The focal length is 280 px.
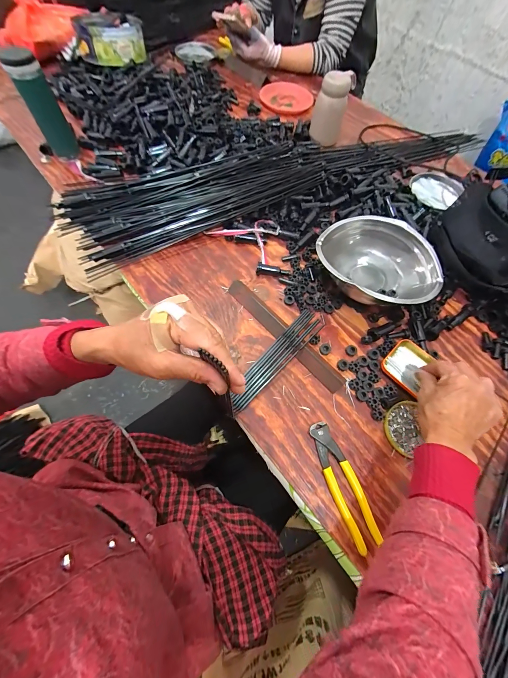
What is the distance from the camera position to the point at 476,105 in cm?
137.3

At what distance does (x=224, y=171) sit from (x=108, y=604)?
701mm

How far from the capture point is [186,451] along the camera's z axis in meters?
0.602

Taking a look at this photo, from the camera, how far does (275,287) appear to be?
538mm

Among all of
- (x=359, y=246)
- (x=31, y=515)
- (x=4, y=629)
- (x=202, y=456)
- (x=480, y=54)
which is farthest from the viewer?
(x=480, y=54)

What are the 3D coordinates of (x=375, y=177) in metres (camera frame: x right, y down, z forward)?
(0.306, -0.404, 0.684)

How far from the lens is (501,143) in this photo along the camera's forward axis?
1.222m

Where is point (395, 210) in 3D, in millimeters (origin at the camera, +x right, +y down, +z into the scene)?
(310, -281, 598)

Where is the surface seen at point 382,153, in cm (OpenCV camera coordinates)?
(36.1, -52.0, 76.4)

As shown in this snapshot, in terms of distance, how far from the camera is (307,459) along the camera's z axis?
0.406 meters

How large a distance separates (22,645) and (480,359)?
64.7 cm

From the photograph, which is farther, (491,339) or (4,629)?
(491,339)

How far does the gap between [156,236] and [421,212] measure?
0.556 metres

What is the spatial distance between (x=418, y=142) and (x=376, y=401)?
32.21 inches

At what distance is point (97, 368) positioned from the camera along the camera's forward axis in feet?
0.983

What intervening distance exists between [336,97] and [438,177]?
0.339 m

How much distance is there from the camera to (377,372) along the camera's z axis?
1.517ft

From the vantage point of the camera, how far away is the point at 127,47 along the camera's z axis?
829mm

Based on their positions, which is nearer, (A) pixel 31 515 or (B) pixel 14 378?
(A) pixel 31 515

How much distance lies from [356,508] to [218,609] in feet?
0.879

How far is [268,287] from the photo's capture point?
540 millimetres

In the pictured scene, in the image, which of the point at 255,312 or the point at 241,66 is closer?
the point at 255,312

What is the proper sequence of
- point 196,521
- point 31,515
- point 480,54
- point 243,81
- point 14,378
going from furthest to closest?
point 480,54
point 243,81
point 196,521
point 14,378
point 31,515
